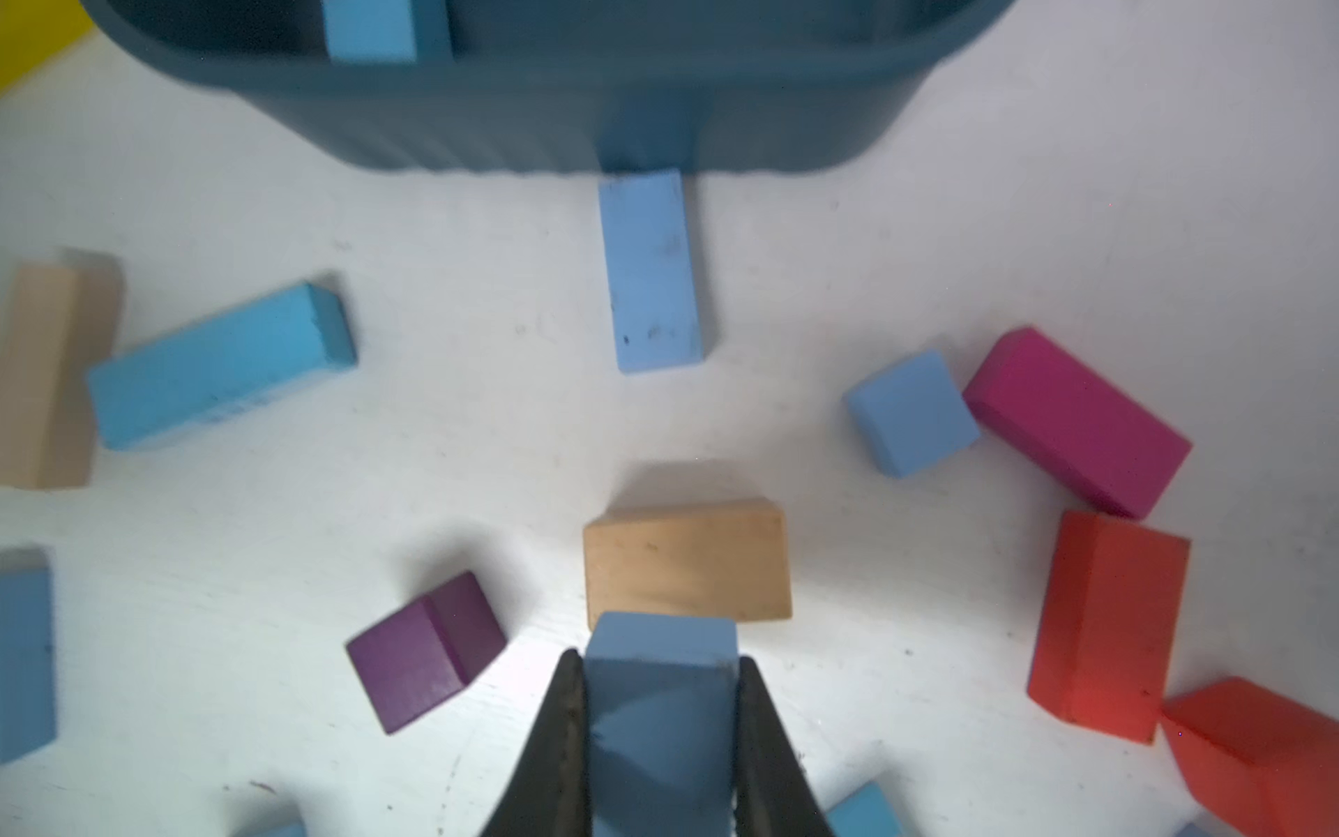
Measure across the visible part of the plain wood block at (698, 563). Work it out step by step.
Real size ≈ 5.8 cm
Edge pixels: (585, 570), (787, 558)
Size in pixels = sqrt((787 - 585)^2 + (570 - 558)^2) = 202 px
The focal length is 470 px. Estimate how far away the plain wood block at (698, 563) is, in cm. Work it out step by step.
Depth = focal length * real size / size in pixels = 470 * 5.8 / 202 = 13.5 cm
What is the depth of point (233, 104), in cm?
18.1
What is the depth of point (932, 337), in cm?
16.4
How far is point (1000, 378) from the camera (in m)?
0.149
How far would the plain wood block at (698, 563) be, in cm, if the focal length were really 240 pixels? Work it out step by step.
Depth = focal length * real size / size in pixels = 240 * 5.8 / 202 = 6.9 cm
